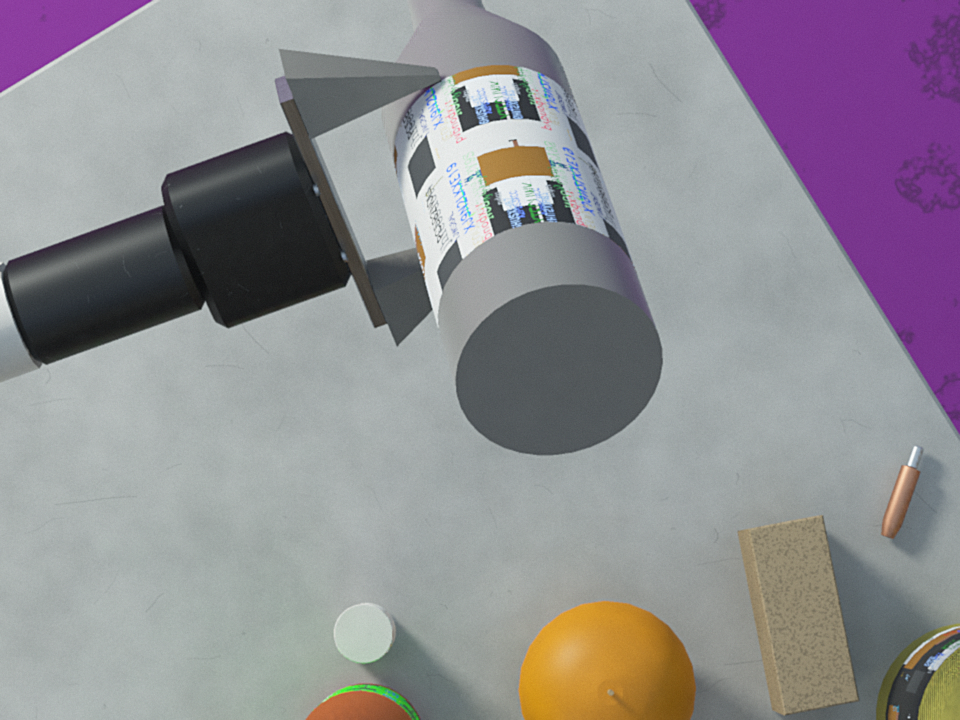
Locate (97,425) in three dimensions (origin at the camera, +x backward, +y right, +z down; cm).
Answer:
(-168.2, -18.0, 3.1)

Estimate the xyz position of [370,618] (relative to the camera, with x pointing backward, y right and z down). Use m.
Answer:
(-1.616, -0.050, 0.117)

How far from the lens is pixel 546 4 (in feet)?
5.560

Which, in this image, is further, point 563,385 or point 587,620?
point 587,620

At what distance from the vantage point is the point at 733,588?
5.506ft

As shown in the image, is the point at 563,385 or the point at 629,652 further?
the point at 629,652

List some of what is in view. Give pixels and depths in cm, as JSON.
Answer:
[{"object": "cylinder", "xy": [364, 633], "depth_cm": 161.6}]

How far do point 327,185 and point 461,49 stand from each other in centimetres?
7.4

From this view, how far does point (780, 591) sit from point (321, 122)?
1.200 feet

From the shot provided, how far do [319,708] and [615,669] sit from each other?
14.1cm

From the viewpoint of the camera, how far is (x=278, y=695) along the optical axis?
167.5cm

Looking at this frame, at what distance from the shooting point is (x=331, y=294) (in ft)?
5.532

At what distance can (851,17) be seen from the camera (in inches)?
90.75

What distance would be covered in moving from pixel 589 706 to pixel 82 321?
0.337 m

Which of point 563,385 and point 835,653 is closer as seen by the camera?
point 563,385

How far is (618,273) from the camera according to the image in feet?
4.209

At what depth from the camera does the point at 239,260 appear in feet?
4.580

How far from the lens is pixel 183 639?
1.676 m
